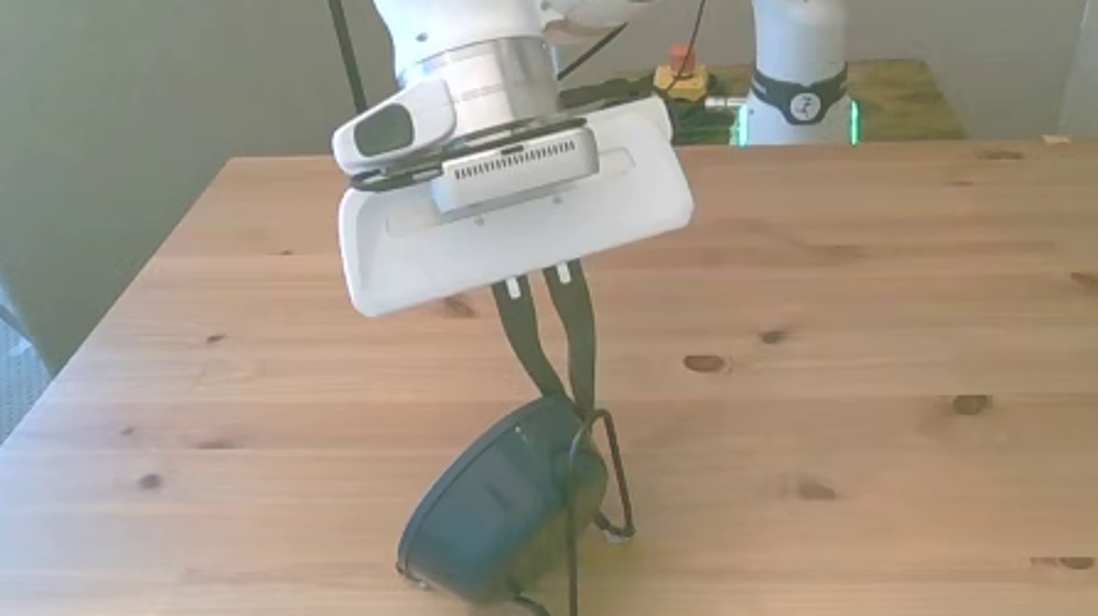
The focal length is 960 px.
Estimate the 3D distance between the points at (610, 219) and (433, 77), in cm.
12.5
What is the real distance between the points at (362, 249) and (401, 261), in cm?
2.2
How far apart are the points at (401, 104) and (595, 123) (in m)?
0.108
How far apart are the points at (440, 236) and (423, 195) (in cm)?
2.5
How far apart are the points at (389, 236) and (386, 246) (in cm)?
0.5
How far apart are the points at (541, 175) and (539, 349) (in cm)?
9.9
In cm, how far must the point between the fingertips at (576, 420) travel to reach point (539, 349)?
4.9
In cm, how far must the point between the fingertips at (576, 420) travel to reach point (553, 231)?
11.1
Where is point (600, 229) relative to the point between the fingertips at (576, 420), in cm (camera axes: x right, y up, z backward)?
1.5, 11.1, 0.8
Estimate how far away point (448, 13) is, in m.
0.516
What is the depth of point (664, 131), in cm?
56.2
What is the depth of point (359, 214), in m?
0.516
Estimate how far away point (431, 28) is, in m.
0.517
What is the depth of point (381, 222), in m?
0.523
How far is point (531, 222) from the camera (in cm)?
54.0
